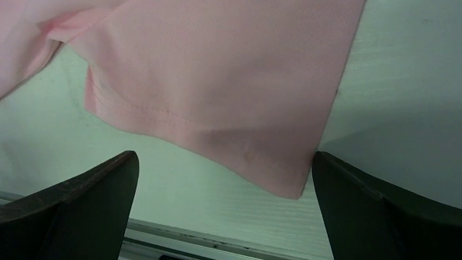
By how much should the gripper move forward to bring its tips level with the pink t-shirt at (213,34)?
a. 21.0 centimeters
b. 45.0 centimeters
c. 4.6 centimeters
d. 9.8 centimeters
c.
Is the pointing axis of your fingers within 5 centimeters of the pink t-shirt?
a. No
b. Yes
b.
